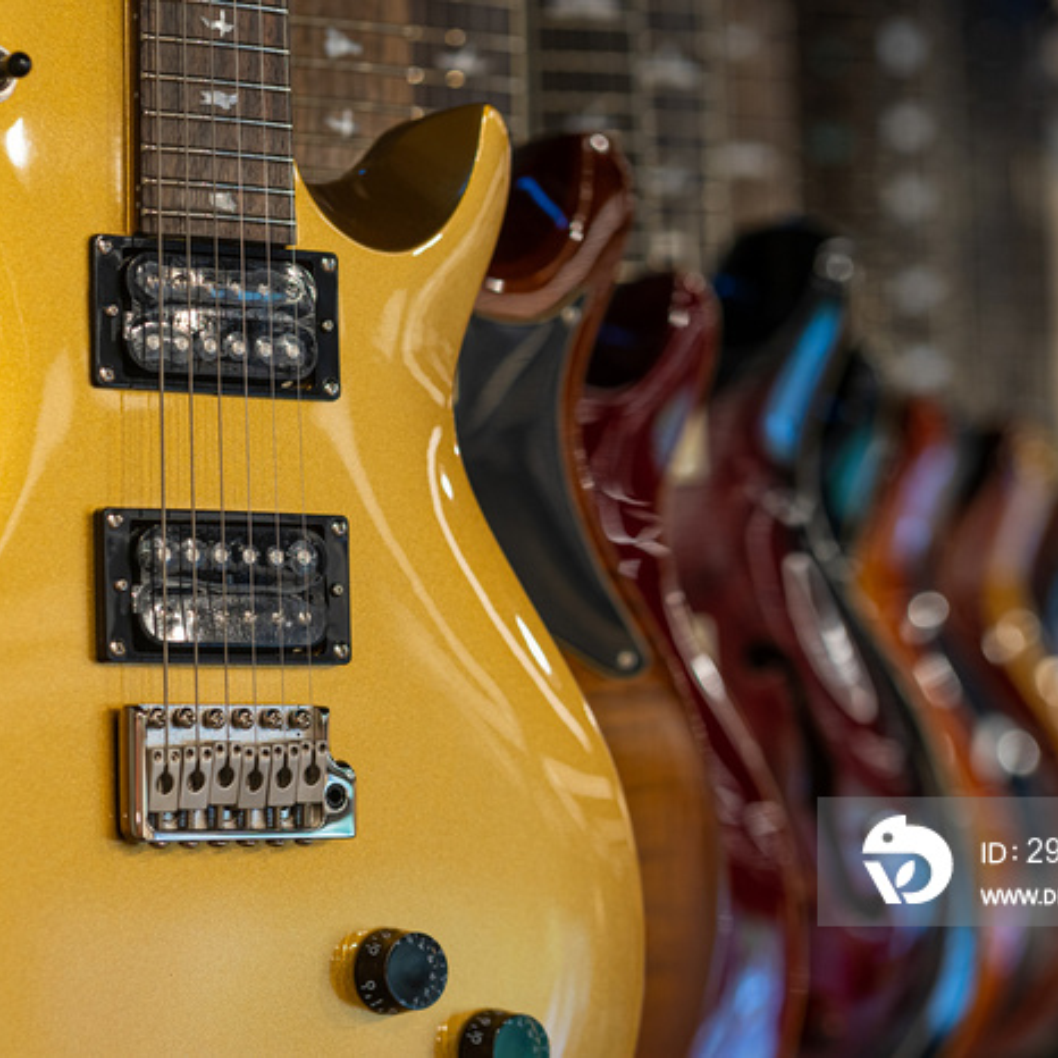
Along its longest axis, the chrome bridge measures 82 mm.
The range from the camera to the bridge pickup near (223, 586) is 1128 mm.
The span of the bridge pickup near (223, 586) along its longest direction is 89 mm.
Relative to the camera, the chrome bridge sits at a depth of 1101 mm.
